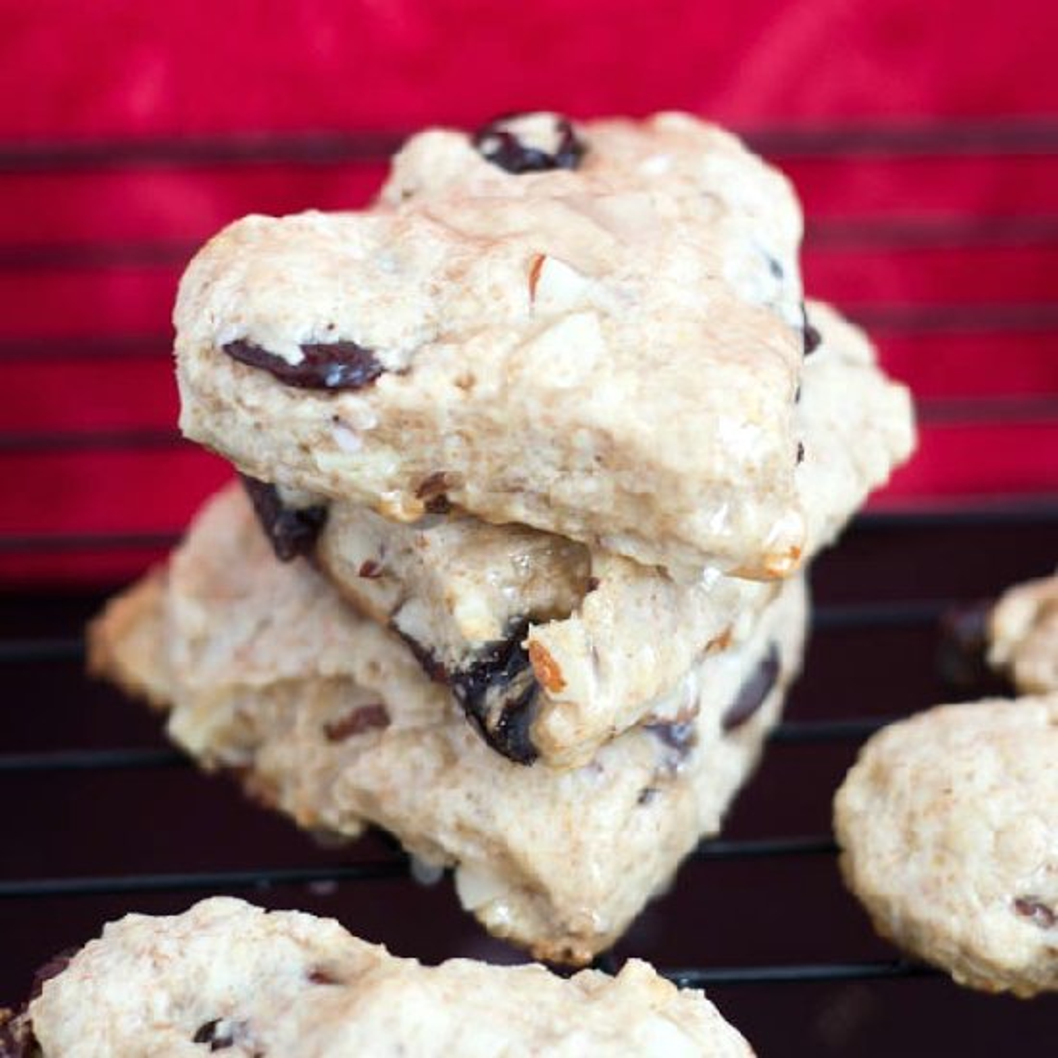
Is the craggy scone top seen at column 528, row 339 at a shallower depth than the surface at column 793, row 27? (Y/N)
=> Y.
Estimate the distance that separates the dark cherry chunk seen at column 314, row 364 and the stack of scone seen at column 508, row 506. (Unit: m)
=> I get 0.025 metres.
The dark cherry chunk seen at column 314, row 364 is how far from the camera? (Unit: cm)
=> Its depth is about 28.6 centimetres.
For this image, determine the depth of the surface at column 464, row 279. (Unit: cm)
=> Somewhere near 29.2 centimetres.
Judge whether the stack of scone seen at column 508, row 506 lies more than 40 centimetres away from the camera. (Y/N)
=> N.
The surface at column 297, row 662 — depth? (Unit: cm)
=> Maybe 33.0 centimetres.
